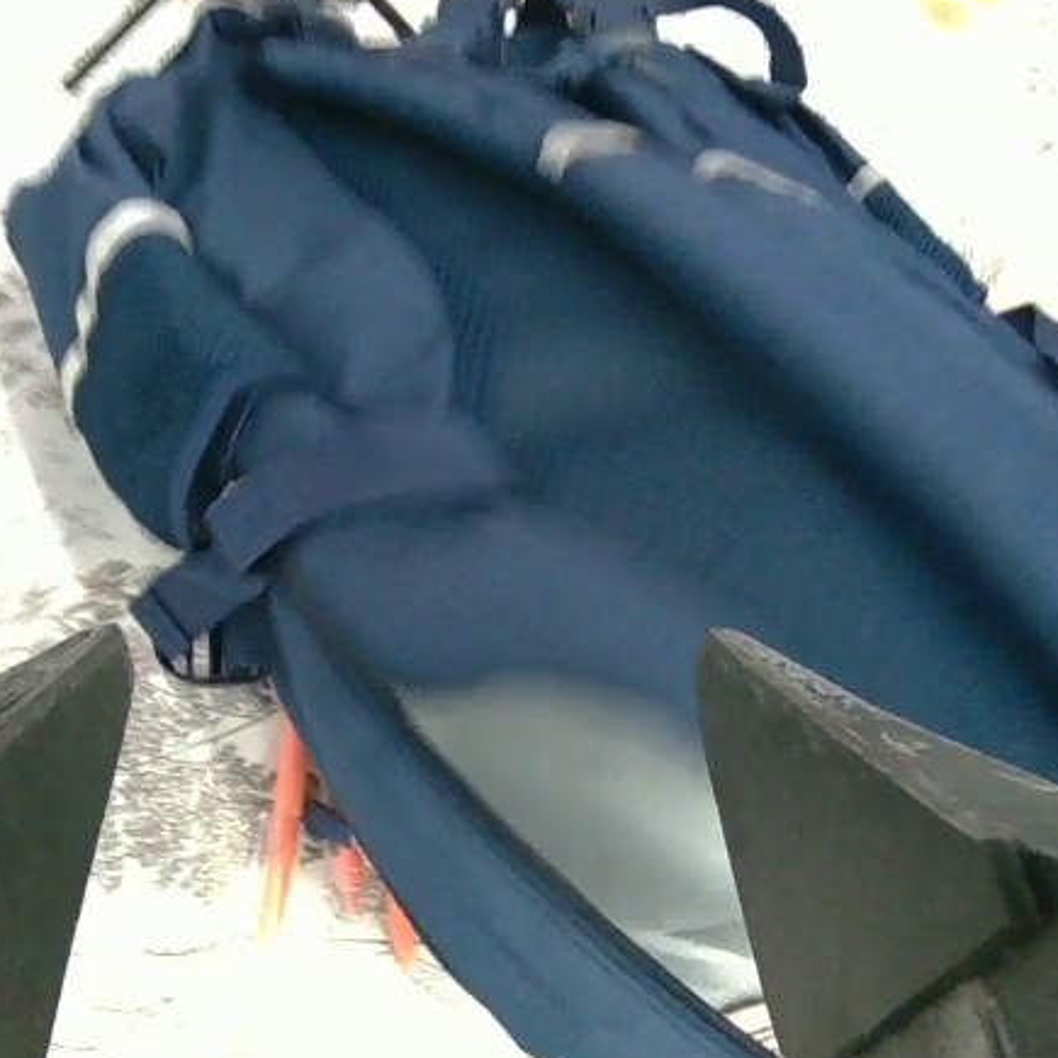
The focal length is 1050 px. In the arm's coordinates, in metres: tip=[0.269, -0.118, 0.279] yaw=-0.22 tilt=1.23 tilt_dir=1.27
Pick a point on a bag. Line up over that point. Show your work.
Bag: at (553, 385)
Going straight down, the gripper lands at: (246, 803)
Offset right in the picture ≈ 0.061 m
Offset up in the picture ≈ 0.097 m
Picture right, in the arm's axes = (cos(yaw), sin(yaw)) = (cos(-0.22), sin(-0.22)) = (0.976, -0.218)
Picture up, in the arm's axes = (-sin(yaw), cos(yaw)) = (0.218, 0.976)
Move = offset right * picture right + offset up * picture up = 0.061 * (0.976, -0.218) + 0.097 * (0.218, 0.976) = (0.081, 0.081) m
New position = tip + move = (0.269, -0.118) + (0.081, 0.081) = (0.350, -0.037) m
Distance to move = sqrt(0.081^2 + 0.081^2) = 0.115 m
Lined up before the move (within 0.02 m)? 0.115 >= 0.02, so no
